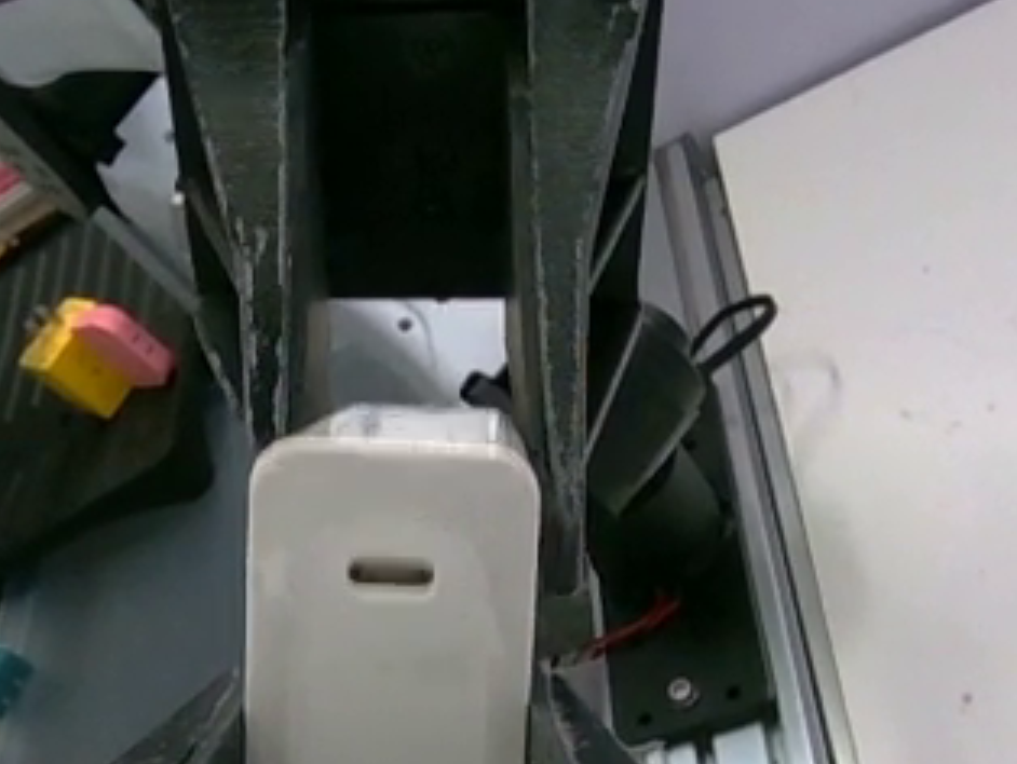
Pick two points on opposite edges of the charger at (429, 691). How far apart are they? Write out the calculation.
Real span ≈ 3.0 cm
Edges: (247, 691), (529, 691)
Apparent span = 529 - 247 = 282 px
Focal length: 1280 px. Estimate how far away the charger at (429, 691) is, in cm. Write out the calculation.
Distance from the camera = focal length · real span / apparent span = 1280 · 3.0 / 282 = 13.6 cm
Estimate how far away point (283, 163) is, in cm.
16.6
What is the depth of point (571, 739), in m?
0.12
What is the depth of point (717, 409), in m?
0.63
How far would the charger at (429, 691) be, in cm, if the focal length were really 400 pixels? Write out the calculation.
Distance from the camera = focal length · real span / apparent span = 400 · 3.0 / 282 = 4.3 cm
